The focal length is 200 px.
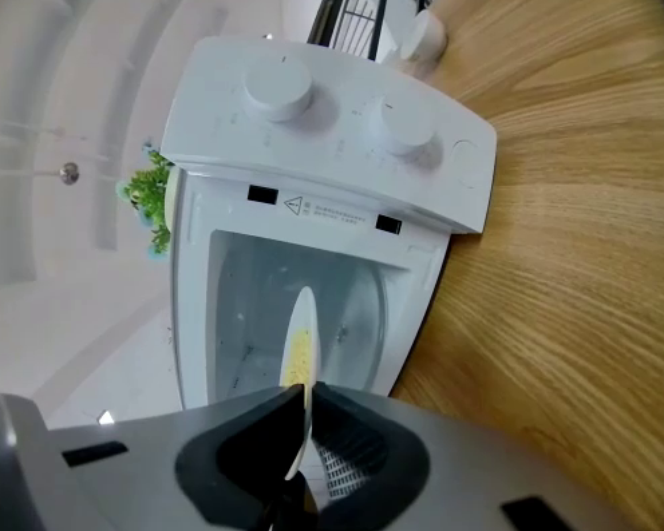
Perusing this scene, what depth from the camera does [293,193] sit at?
148 millimetres

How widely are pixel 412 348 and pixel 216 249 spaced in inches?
9.01

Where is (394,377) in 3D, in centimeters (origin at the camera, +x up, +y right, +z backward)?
(-11.8, 6.9, -19.4)

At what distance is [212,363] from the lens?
17.1 cm

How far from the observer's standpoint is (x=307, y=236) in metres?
0.16

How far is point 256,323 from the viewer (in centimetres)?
41.1

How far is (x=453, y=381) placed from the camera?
0.499ft

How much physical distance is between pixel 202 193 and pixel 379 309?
0.20 m

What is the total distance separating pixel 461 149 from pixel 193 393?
1.078 feet

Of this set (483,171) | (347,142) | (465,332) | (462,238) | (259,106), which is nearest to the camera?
(259,106)

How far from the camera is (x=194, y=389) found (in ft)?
0.52

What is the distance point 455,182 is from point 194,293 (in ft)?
0.72

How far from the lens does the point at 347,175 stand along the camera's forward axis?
0.398ft

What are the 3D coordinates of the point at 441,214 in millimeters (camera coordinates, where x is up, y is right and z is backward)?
(37, 78, -138)

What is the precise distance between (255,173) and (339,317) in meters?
0.28

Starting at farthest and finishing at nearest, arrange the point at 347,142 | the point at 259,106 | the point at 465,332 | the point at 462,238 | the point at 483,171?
1. the point at 462,238
2. the point at 465,332
3. the point at 483,171
4. the point at 347,142
5. the point at 259,106

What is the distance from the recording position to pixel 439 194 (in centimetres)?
13.4

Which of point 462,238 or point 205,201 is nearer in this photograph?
point 205,201

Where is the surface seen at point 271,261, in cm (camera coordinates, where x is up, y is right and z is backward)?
(0.9, -12.1, -39.3)

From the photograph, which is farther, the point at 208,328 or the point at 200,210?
the point at 208,328

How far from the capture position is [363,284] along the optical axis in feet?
0.88

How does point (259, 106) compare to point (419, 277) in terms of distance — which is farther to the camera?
point (419, 277)

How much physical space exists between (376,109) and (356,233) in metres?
0.09
